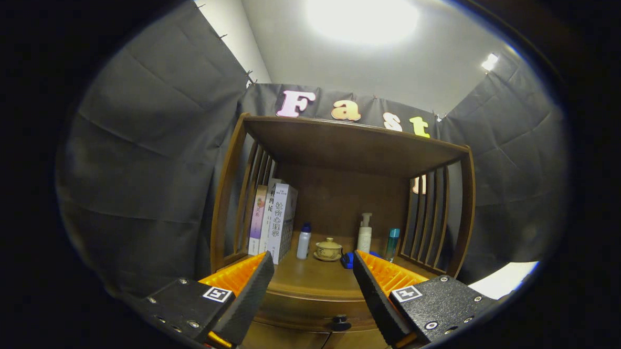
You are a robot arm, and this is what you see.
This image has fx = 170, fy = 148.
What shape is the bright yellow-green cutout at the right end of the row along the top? A lowercase letter t
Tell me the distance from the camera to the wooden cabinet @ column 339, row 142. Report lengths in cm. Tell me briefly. It's about 40.8cm away.
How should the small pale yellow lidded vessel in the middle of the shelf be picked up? Grip it gently and keep it level so the lid doesn't slide off.
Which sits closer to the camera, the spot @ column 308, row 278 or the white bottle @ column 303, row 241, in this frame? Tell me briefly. The spot @ column 308, row 278 sits closer.
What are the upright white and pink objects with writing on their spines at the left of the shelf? Books
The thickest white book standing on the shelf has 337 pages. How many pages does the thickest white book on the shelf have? 337 pages
